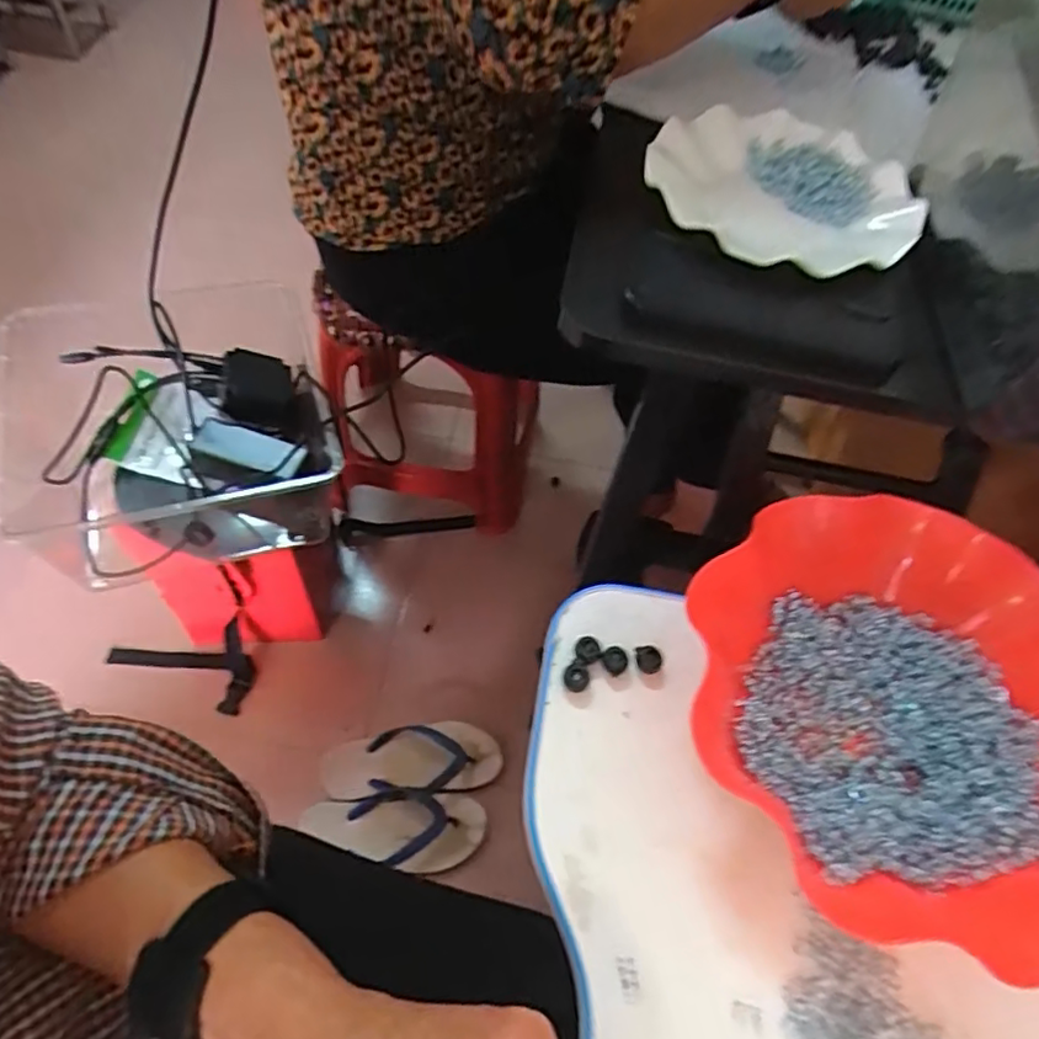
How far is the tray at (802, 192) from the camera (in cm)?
46.7
